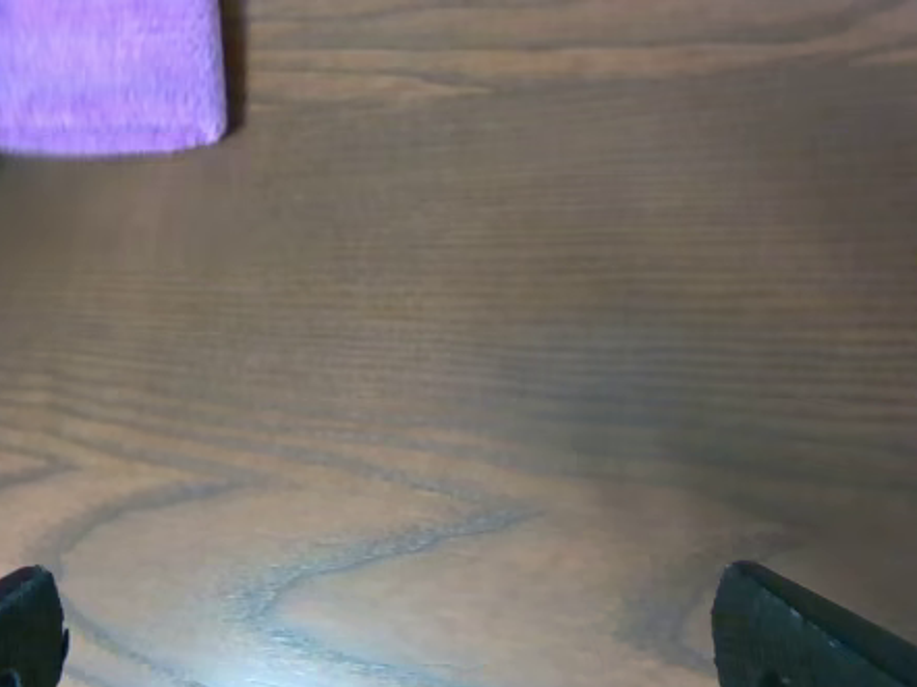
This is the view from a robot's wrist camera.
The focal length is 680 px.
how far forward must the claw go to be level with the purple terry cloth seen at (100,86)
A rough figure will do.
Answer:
26cm along the approach axis.
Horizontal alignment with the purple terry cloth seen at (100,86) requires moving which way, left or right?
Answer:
It's left for the purple terry cloth seen at (100,86).
